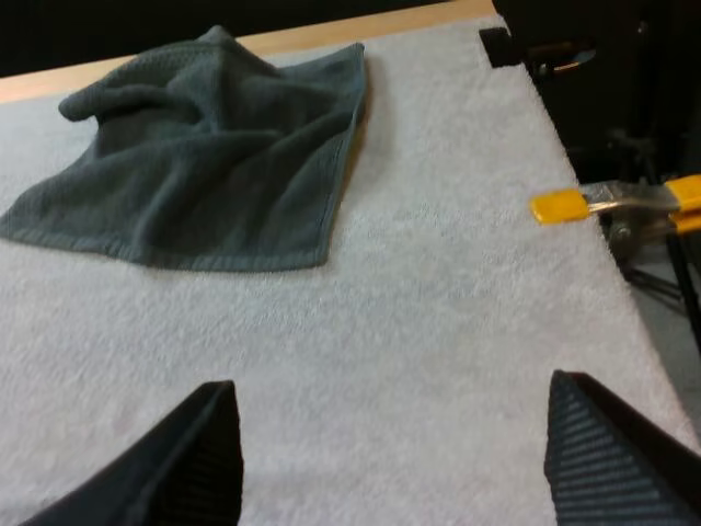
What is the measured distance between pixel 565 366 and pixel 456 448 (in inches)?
3.12

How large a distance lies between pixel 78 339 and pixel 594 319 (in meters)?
0.332

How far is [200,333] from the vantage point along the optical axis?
1.475ft

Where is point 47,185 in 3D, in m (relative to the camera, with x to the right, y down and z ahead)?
(-0.234, -0.066, 0.507)

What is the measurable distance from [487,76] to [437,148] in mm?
99

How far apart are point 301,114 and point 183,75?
10.0 cm

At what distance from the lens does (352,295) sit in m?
0.449

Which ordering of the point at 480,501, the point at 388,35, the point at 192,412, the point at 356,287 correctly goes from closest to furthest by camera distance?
the point at 192,412 → the point at 480,501 → the point at 356,287 → the point at 388,35

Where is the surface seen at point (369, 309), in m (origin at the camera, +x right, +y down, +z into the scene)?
(0.008, 0.024, 0.437)

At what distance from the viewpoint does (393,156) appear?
0.539m

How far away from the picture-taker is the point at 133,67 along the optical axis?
54.1 cm

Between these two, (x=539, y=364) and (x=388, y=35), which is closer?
(x=539, y=364)

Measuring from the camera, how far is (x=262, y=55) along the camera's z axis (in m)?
0.640

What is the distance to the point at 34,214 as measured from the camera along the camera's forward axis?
502mm

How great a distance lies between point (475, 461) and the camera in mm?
349

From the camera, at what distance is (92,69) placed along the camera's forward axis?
646 millimetres

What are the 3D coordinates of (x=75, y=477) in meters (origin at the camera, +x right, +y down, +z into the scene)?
(-0.161, 0.116, 0.383)

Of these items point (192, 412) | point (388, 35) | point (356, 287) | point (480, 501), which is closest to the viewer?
point (192, 412)

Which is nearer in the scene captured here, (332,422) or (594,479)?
(594,479)

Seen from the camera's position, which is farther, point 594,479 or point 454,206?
point 454,206

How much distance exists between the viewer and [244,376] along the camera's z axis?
1.377 ft

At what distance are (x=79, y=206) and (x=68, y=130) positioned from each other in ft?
0.380
